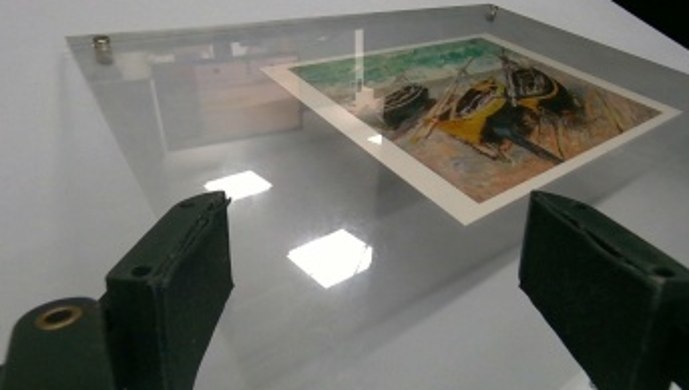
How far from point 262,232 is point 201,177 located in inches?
1.48

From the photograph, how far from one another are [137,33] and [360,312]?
0.197 meters

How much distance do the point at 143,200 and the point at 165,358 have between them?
12.2 cm

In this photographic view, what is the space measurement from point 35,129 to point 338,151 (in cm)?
13.6

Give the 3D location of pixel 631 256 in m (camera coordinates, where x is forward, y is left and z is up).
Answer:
(0.073, -0.048, -0.010)

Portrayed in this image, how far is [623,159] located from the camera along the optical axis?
28.8cm

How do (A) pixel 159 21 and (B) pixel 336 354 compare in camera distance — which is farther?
(A) pixel 159 21

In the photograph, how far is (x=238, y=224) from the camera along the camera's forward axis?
17.8 cm

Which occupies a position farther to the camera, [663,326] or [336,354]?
[336,354]

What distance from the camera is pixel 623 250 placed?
7.5 cm

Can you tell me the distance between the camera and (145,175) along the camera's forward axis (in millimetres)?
182

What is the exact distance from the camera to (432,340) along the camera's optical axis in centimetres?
16.7

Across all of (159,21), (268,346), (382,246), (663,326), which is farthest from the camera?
(159,21)

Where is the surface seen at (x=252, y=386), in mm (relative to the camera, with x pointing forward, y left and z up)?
(130, 28, -58)

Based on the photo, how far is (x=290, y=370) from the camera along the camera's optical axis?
13.8 centimetres

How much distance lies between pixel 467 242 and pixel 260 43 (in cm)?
17.0

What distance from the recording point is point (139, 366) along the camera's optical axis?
67 millimetres

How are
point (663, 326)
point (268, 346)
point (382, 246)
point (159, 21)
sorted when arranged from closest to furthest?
1. point (663, 326)
2. point (268, 346)
3. point (382, 246)
4. point (159, 21)

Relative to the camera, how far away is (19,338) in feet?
0.190

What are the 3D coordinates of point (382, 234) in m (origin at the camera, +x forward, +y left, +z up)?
(0.193, -0.017, -0.017)

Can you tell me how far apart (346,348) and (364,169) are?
3.63 inches

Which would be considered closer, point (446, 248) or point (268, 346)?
point (268, 346)

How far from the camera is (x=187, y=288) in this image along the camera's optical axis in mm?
75
